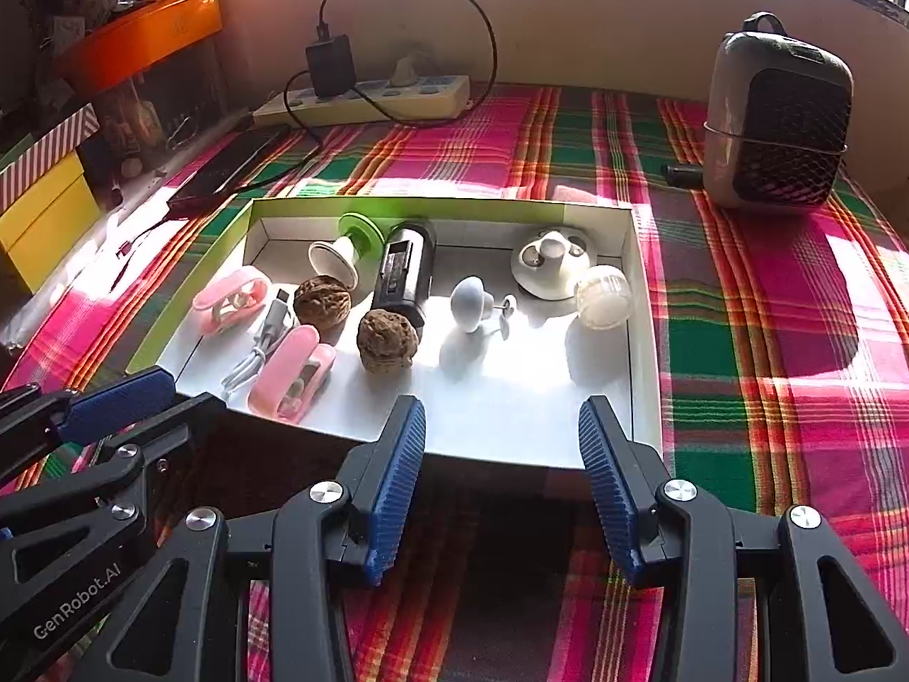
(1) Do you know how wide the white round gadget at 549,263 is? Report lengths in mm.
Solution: 42
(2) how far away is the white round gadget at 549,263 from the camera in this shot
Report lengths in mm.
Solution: 221
